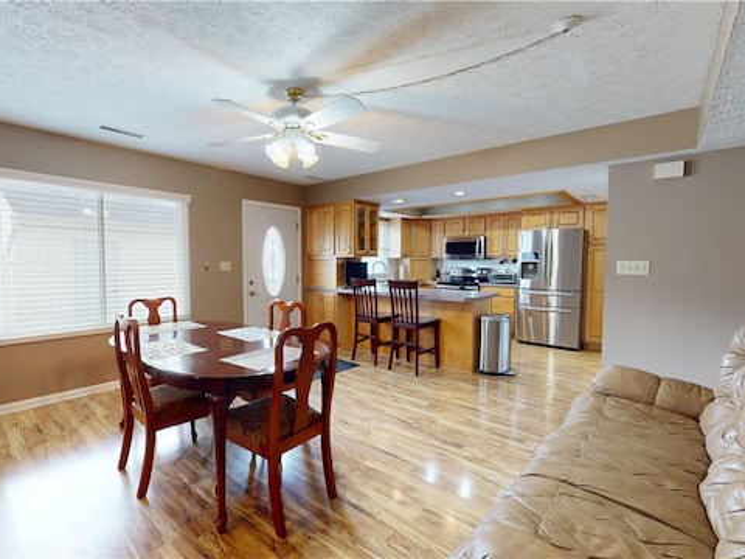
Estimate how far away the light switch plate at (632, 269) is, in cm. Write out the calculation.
Edge pixels: (615, 268), (650, 268)
Physical size ≈ 29.7 cm
Size in the image = 650 - 615 = 35 px
Focal length ≈ 390 px
Depth = focal length · physical size / size in the image = 390 · 29.7 / 35 = 330.9 cm
